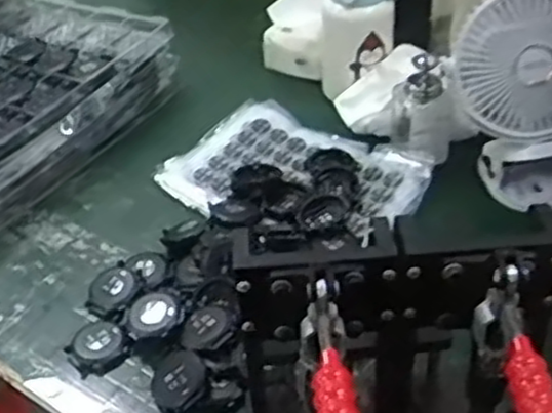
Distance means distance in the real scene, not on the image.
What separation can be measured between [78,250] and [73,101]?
188 mm

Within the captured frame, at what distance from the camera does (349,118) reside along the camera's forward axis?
34.79 inches

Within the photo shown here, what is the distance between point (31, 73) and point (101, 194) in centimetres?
18.9

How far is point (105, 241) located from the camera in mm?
768

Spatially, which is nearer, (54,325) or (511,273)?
(511,273)

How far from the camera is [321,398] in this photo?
38.0cm

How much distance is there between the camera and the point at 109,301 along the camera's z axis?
690 millimetres

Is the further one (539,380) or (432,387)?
(432,387)

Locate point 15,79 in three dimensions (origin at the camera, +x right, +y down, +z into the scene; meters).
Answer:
(-0.307, -0.150, 0.897)

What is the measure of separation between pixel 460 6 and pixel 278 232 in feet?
1.258

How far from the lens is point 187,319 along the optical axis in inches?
25.79

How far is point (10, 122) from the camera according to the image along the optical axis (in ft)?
2.685

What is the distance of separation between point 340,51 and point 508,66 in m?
0.228

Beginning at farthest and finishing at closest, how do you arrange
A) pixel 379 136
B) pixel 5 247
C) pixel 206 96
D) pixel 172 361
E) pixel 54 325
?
pixel 206 96 > pixel 379 136 > pixel 5 247 > pixel 54 325 > pixel 172 361

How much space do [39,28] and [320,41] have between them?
0.372 m

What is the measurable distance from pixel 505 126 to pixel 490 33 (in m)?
0.108

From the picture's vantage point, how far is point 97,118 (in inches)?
34.17

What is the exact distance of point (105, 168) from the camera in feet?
2.815

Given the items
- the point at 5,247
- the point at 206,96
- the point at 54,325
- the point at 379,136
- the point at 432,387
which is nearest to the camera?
the point at 432,387

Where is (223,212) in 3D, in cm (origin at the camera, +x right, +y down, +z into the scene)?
(-5.3, 0.6, 76.0)

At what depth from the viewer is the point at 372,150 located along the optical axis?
0.831 metres

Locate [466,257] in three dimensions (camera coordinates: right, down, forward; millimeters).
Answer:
(112, 30, 442)

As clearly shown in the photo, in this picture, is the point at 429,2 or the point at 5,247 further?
the point at 429,2
